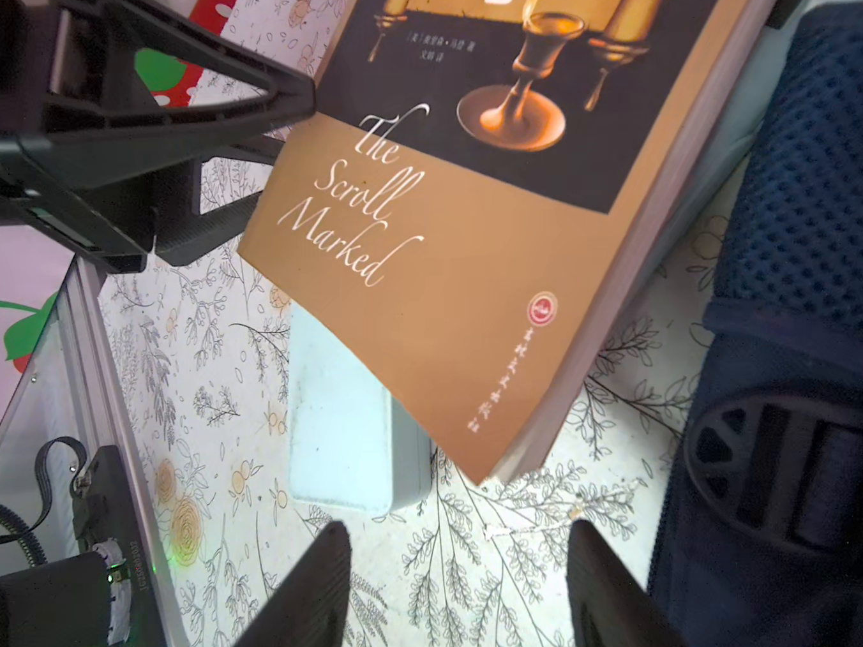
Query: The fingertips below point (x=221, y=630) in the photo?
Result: no
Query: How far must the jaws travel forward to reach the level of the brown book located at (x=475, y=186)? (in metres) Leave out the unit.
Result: 0.062
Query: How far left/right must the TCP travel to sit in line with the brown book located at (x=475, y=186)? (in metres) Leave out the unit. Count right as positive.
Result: +0.007
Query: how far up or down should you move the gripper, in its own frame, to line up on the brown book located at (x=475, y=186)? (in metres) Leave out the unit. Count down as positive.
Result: -0.060
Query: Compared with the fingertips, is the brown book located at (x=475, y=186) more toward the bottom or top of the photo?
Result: top
